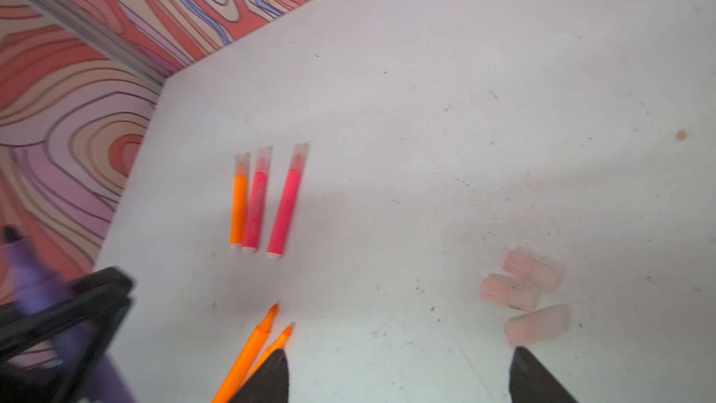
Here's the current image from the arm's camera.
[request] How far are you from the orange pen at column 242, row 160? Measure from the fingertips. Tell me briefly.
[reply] The orange pen at column 242, row 160 is 16.8 inches away.
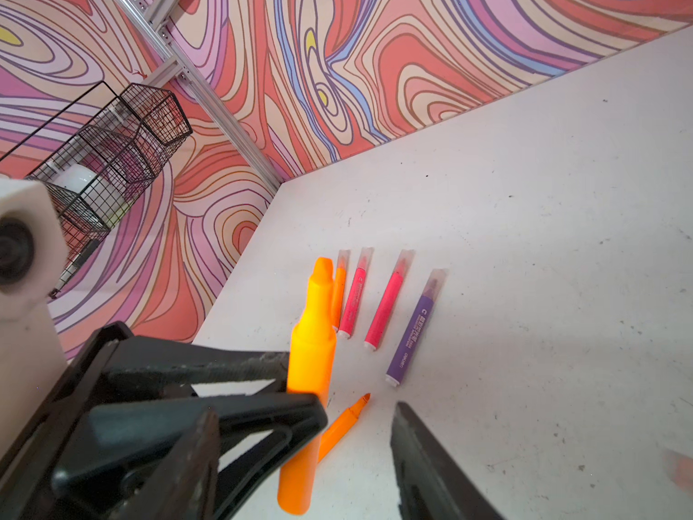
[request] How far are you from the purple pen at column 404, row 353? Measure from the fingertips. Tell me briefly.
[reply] The purple pen at column 404, row 353 is 10.4 inches away.
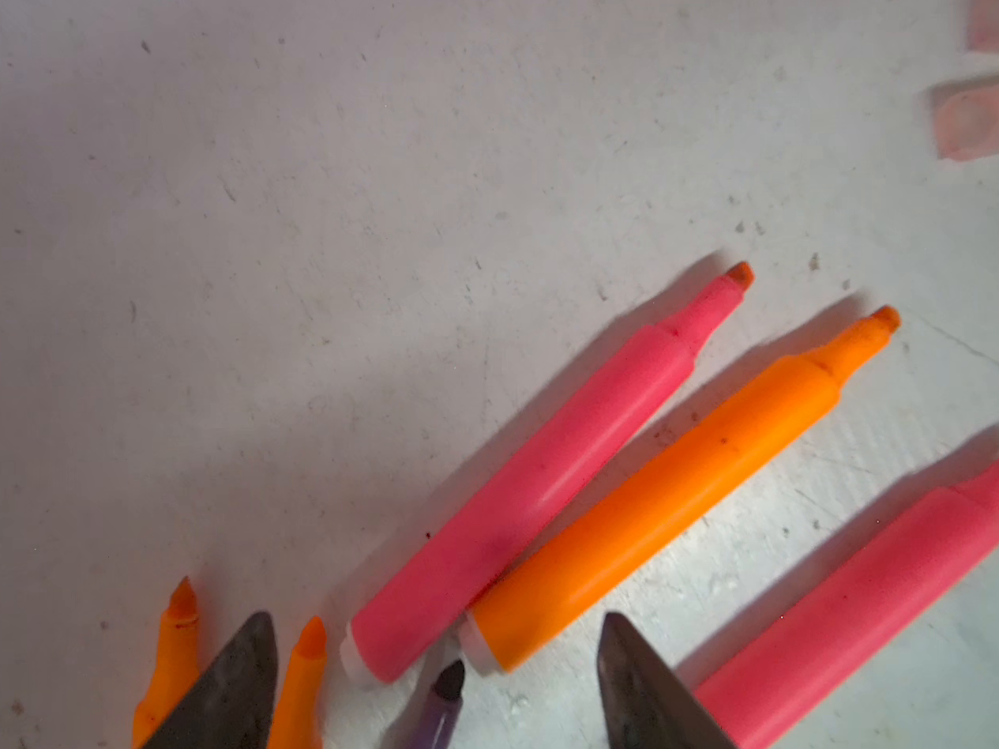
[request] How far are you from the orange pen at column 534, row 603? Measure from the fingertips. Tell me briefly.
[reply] The orange pen at column 534, row 603 is 1.1 inches away.
